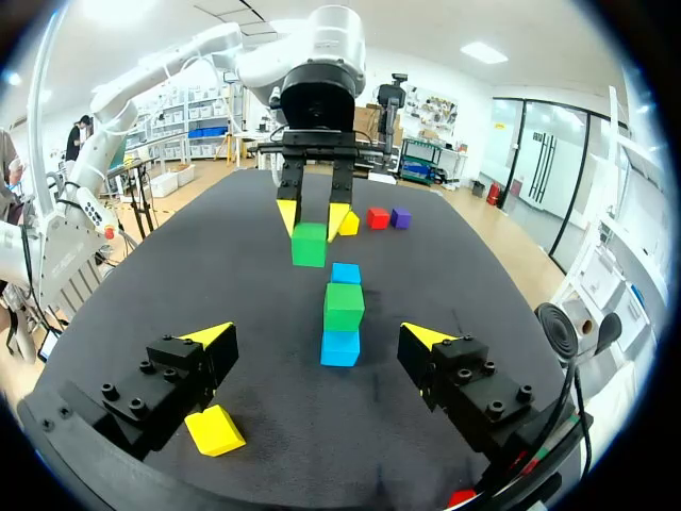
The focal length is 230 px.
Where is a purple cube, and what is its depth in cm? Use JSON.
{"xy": [400, 217], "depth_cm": 41.4}
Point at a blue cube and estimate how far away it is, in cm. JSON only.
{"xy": [338, 345], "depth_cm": 17.3}
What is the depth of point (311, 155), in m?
0.23
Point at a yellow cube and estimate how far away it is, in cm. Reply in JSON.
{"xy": [214, 426], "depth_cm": 9.8}
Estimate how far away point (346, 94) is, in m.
0.16
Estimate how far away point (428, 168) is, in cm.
375.8
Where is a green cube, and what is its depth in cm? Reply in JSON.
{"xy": [344, 300], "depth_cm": 17.5}
